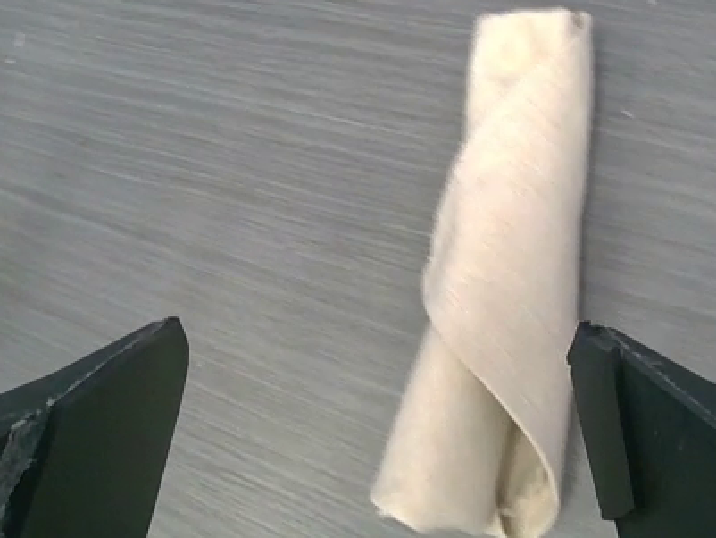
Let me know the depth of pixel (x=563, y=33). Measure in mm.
~334mm
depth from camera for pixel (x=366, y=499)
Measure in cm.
~34.6cm
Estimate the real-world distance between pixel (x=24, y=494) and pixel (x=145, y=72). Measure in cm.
~42.8cm
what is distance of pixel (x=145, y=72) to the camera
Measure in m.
~0.473m
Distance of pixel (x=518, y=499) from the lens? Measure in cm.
~31.2cm
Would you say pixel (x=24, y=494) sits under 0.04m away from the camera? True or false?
False
